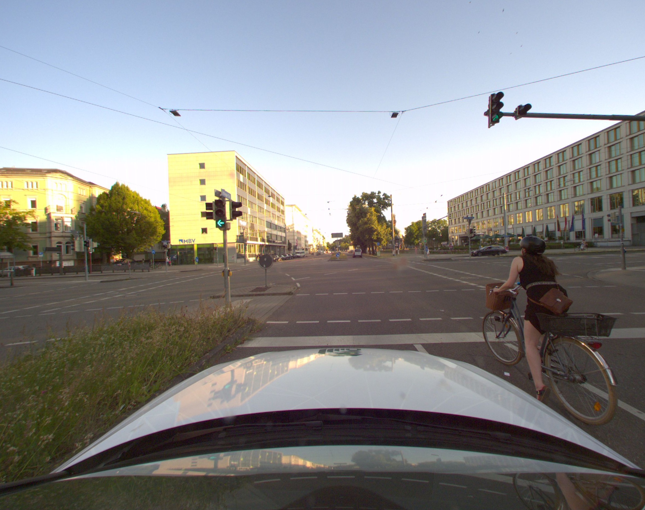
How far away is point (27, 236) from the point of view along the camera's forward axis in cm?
4248

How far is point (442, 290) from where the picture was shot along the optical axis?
9595 mm

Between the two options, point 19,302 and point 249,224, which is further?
point 249,224

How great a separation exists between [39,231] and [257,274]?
4950cm

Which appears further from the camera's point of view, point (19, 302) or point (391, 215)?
point (391, 215)

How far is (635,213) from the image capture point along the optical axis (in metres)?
43.6

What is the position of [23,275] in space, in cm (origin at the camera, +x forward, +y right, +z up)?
(3333, -3544, -236)

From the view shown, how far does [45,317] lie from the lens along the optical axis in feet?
29.0

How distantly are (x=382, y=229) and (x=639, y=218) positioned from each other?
1813 inches

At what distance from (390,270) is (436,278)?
493cm

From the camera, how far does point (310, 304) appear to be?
791 centimetres

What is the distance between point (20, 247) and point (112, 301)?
50419 mm

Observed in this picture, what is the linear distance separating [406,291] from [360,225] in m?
54.7

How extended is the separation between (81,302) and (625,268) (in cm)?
2709

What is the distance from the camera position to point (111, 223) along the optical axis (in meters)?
45.0

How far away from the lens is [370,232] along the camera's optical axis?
59.0 meters

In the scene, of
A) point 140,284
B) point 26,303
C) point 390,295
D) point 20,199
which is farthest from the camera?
point 20,199

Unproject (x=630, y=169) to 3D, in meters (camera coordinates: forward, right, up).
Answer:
(43.79, 55.68, 15.10)

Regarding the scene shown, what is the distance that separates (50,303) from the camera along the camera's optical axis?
1223 centimetres

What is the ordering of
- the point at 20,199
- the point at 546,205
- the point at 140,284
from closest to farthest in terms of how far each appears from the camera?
1. the point at 140,284
2. the point at 20,199
3. the point at 546,205

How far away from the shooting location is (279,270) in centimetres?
2369

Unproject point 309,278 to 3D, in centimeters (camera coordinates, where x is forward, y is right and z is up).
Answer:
(1527, -71, -137)

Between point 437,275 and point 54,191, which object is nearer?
point 437,275
